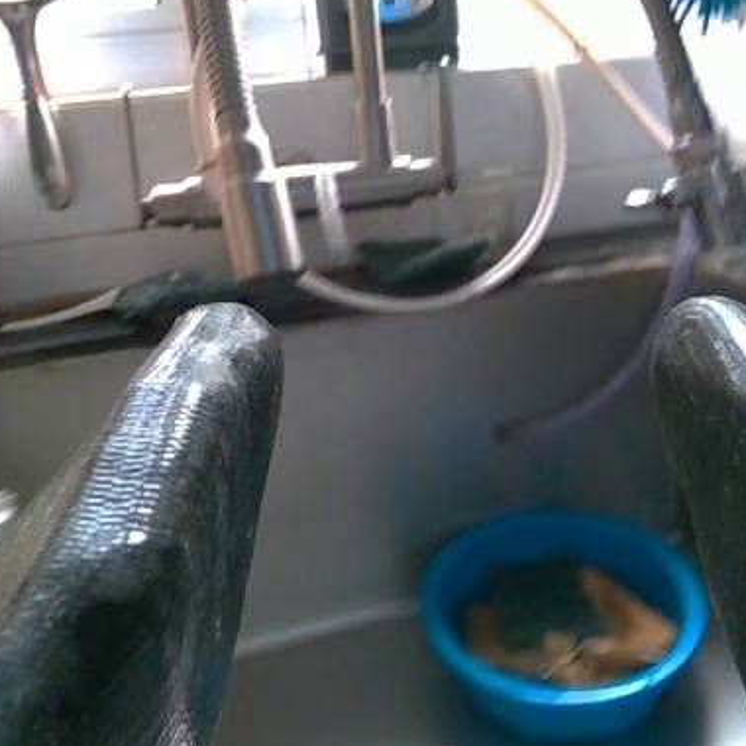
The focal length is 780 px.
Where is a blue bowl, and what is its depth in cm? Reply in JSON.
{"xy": [538, 709], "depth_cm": 39.7}
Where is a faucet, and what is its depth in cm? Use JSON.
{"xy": [260, 193], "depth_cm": 25.3}
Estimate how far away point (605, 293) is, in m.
0.51
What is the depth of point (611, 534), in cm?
50.1
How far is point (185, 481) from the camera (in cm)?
6.4
